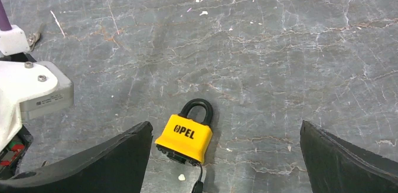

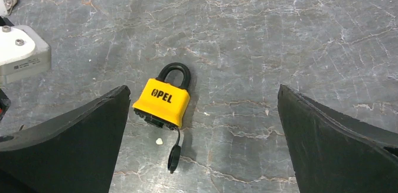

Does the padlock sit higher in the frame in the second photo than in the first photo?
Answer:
yes
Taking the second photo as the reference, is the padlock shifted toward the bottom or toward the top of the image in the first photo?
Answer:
toward the bottom
